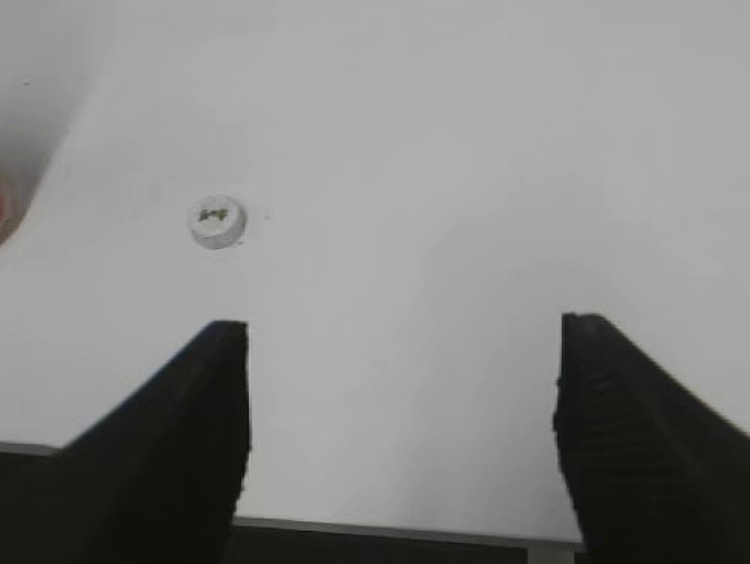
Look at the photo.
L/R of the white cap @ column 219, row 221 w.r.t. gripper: left
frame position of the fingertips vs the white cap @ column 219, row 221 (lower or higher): lower
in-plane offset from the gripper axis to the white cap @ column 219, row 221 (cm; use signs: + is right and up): (-9.6, -9.4)
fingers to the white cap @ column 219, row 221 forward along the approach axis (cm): 26.6
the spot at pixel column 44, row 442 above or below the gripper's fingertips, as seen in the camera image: below
